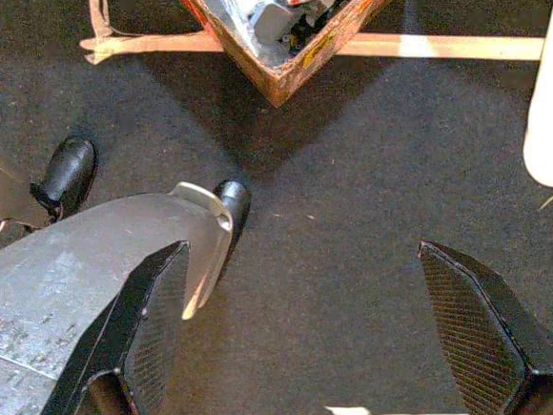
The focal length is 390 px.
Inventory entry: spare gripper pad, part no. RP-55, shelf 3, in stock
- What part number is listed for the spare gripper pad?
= Part no. RP-55
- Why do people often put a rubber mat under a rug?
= It helps keep the rug from slipping on the floor.
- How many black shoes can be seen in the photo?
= Two black shoes can be seen.
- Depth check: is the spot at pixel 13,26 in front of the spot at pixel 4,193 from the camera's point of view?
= No
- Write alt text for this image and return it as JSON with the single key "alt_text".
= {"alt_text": "Gripper fingers above a dark floor, with a grey curved object at the left and the corner of an open box at the top."}
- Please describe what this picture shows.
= A view down at a dark floor shows a grey, curved object held near a gripper finger on the left, with a person's dark shoes beside it, an open box of odds and ends at the top and a second gripper finger on the right.
